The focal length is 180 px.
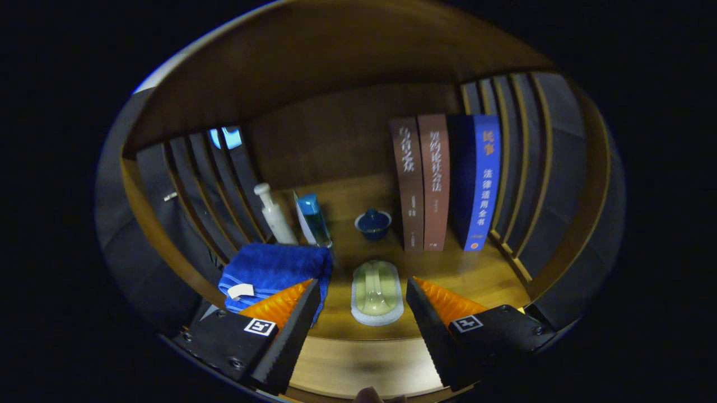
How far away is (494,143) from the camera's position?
18.6cm

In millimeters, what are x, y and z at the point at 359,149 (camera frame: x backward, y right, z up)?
(-385, -8, 151)

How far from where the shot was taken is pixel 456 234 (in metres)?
0.347

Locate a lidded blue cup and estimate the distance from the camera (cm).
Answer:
(373, 223), 36.9 cm

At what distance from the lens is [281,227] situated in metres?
0.365

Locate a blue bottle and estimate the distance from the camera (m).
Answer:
(313,219), 0.342 m

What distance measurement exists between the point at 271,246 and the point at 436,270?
301 mm

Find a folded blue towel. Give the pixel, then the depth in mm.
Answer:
(269, 268), 259 mm

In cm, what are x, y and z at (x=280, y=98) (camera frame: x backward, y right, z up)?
(-26.6, -16.0, 24.4)

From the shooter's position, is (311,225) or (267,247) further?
(311,225)

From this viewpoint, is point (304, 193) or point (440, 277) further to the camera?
point (304, 193)

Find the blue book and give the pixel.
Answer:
(478,182)

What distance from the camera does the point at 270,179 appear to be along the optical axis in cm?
43.6

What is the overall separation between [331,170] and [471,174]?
0.986 ft

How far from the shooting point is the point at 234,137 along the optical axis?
0.339 metres

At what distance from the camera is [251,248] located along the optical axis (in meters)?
0.291

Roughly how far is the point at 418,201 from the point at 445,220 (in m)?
0.061

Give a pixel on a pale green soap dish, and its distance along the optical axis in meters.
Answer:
(376,290), 0.213 meters

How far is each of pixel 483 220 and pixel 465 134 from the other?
0.524ft

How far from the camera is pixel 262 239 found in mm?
413

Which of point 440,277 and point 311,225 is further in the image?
point 311,225

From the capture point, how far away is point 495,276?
227 mm

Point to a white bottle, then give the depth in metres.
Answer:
[274,216], 0.349 metres
